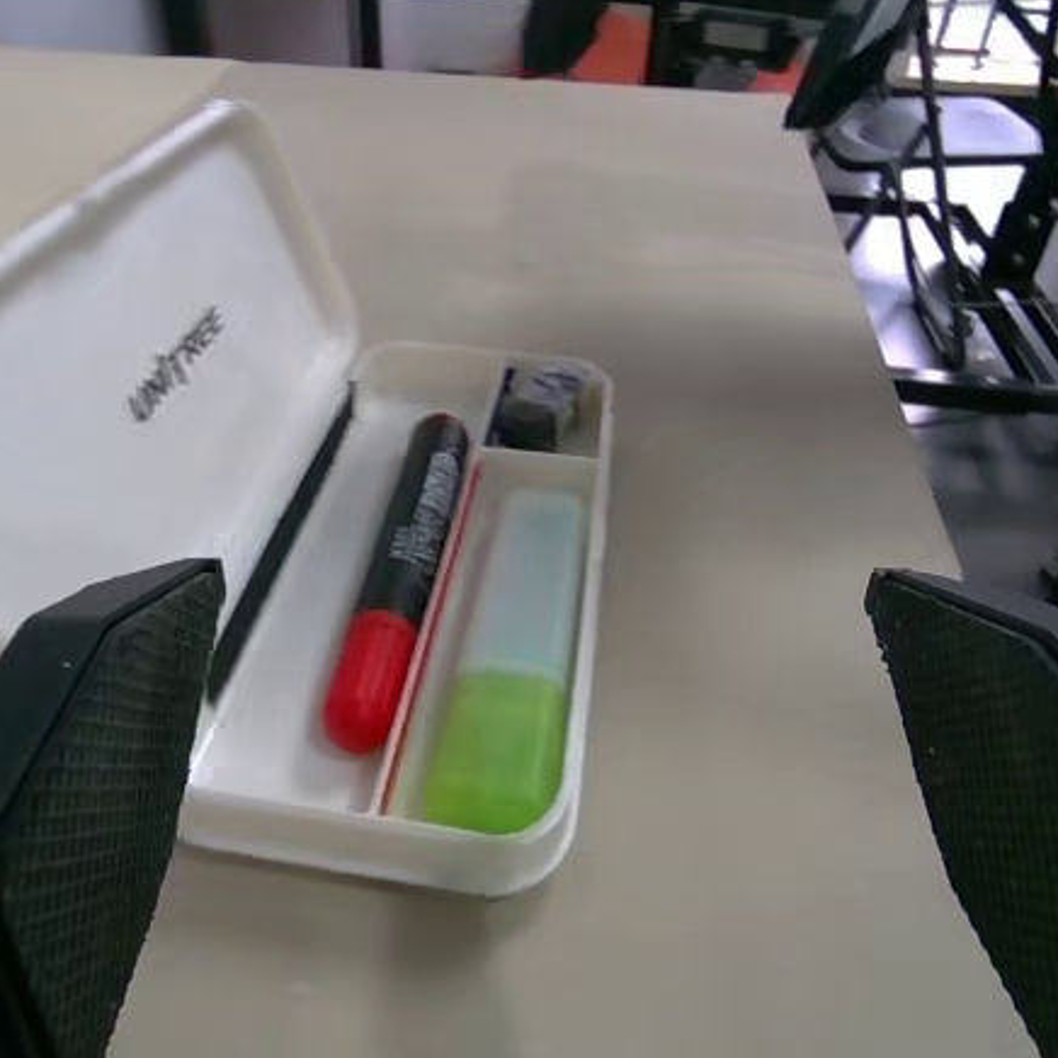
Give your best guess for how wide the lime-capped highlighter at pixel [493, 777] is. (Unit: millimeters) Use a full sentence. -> The real width of the lime-capped highlighter at pixel [493, 777] is roughly 23 millimeters.
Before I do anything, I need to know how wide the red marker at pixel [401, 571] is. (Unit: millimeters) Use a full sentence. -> Side to side, the width of the red marker at pixel [401, 571] is about 15 millimeters.
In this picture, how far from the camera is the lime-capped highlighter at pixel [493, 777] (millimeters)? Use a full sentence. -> The camera sees the lime-capped highlighter at pixel [493, 777] at a depth of 178 millimeters.
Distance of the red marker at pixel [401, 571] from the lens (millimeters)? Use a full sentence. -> Seen from the camera, the red marker at pixel [401, 571] lies at a depth of 221 millimeters.
